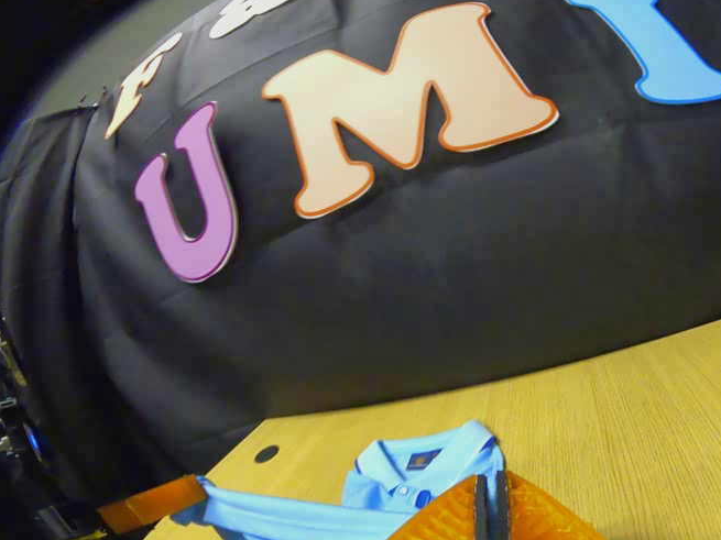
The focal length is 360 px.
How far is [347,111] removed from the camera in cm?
44.0

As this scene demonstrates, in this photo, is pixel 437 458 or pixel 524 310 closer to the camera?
pixel 437 458

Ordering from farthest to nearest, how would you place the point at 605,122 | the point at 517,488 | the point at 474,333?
the point at 474,333 > the point at 605,122 > the point at 517,488

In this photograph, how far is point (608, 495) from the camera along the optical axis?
170mm

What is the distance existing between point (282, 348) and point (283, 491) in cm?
25.2

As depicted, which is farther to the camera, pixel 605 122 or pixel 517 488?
pixel 605 122

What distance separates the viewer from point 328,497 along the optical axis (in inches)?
13.80

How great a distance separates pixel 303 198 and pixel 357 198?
8.0cm

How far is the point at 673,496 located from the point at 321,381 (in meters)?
0.519

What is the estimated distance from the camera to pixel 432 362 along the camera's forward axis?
1.567 feet

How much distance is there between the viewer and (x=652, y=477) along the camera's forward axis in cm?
15.8

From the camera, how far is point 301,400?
0.596 metres

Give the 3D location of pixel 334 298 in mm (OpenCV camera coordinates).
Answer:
(-38, 44, 501)

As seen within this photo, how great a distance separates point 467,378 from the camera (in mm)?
466

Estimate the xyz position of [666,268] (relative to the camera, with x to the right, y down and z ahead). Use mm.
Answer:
(371, -17, 316)

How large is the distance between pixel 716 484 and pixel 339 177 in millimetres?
547

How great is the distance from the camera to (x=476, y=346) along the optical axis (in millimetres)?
445

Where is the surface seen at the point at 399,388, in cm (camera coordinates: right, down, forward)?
(5.2, 20.6, 51.5)

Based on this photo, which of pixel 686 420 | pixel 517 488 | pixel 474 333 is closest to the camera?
pixel 517 488

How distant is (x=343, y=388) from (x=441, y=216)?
1.136 feet

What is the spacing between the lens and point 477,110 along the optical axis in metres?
0.382

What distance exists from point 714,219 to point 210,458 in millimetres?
1093
